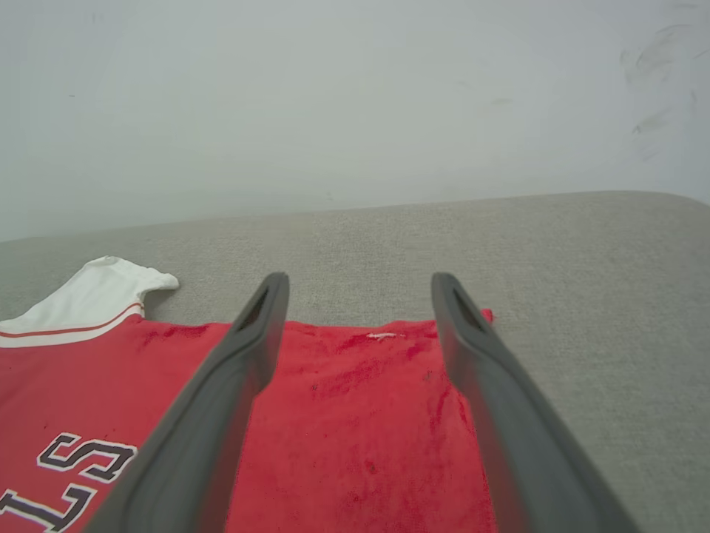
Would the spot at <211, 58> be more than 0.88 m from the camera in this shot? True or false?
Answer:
false
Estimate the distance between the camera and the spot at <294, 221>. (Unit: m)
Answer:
0.445 m
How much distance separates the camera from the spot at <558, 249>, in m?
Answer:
0.324 m
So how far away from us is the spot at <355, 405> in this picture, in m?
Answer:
0.223 m
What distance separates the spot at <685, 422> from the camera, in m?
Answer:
0.193 m
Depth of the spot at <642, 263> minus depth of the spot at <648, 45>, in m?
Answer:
-0.144 m
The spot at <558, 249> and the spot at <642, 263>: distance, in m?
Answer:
0.065 m
